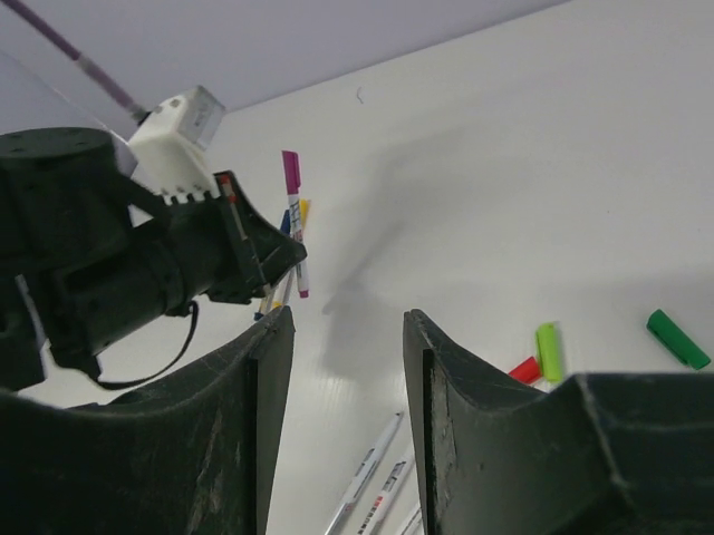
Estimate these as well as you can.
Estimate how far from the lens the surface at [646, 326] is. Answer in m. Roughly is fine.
0.29
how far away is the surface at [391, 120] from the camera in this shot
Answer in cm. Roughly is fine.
53
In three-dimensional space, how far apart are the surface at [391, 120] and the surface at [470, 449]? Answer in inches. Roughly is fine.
20
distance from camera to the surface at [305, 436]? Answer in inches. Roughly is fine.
15
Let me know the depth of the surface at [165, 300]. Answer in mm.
276
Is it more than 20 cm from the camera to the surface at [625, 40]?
Yes
